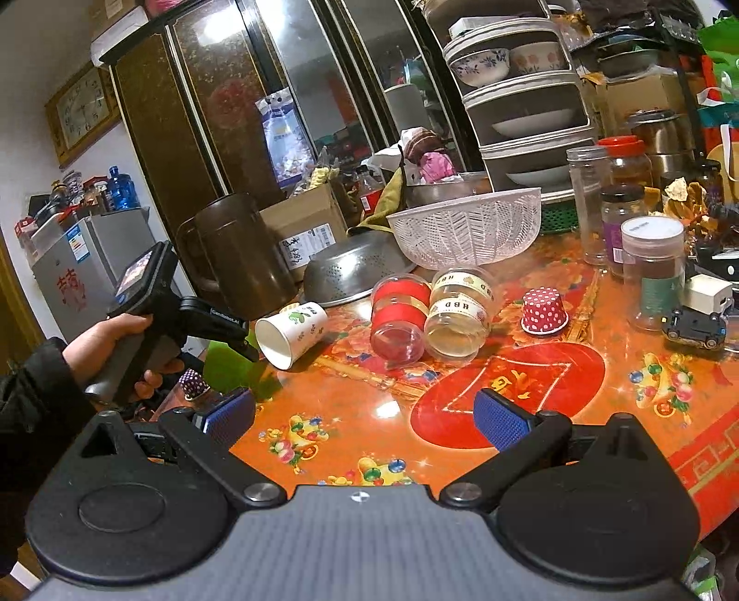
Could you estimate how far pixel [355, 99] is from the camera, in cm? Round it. 108 cm
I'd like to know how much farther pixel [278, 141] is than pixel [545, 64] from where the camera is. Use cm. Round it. 67 cm
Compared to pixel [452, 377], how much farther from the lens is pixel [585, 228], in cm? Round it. 6 cm
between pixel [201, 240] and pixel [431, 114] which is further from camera pixel [431, 114]
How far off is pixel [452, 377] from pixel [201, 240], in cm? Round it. 58 cm
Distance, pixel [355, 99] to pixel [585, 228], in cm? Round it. 102 cm
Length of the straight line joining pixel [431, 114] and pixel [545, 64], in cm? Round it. 78 cm
